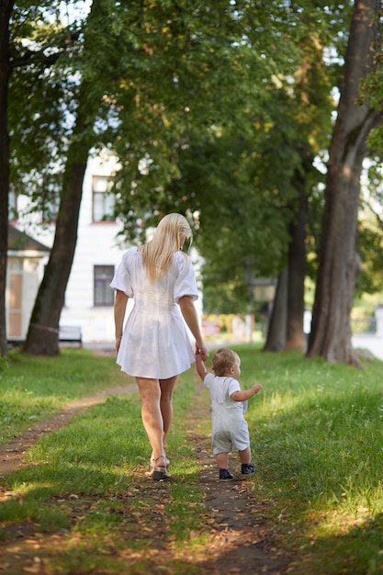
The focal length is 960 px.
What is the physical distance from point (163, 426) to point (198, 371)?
0.66 m

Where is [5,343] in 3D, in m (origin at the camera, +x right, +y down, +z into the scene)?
(-3.66, 1.11, 18.81)

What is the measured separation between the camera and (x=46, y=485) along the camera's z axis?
22.7 feet

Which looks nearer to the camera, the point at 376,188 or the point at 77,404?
the point at 77,404

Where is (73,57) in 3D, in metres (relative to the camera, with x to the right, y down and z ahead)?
(-2.12, -4.11, 17.12)

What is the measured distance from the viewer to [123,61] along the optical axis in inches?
666

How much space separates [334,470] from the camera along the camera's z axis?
741 cm

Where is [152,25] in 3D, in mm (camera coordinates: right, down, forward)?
(-735, -4880, 17828)

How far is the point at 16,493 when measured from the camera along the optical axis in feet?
21.8

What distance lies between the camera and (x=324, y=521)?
6027 millimetres

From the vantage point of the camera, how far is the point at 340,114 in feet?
70.4

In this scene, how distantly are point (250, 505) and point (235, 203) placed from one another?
21.7 metres

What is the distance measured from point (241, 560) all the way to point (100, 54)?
12790 mm

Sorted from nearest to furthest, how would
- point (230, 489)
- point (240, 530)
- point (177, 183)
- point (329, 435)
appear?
1. point (240, 530)
2. point (230, 489)
3. point (329, 435)
4. point (177, 183)

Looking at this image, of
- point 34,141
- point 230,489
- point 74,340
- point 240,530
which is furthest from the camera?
point 74,340

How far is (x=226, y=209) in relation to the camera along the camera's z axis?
91.7 ft

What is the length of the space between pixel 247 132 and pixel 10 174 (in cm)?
595

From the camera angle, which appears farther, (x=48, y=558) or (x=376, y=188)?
(x=376, y=188)

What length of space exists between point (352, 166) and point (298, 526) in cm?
1630

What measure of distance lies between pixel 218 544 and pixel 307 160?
26.3 m

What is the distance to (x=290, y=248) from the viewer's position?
32.1 metres

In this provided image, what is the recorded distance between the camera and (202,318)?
50750 millimetres

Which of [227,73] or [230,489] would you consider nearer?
[230,489]
